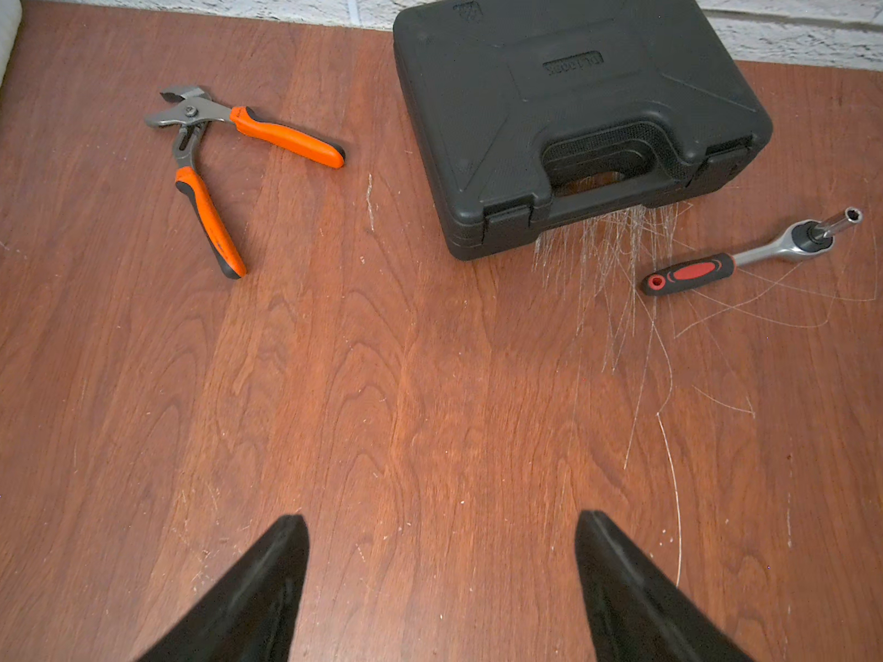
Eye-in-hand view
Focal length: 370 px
With the gripper as reference, the pliers near (211,215) sits to the left.
With the gripper as reference, the ratchet near (746,258) sits to the right.
With the gripper as reference, the case near (574,113) sits to the right.
In the gripper's forward direction, the gap from the tips to the ratchet near (746,258) measures 217 millimeters.
The camera is separated from the pliers near (211,215) by 291 millimeters.
Relative to where the jaws point in the wrist view, the case near (574,113) is 96 millimeters up.
The approach-axis offset between the TCP and the case near (574,113) is 224 millimeters.
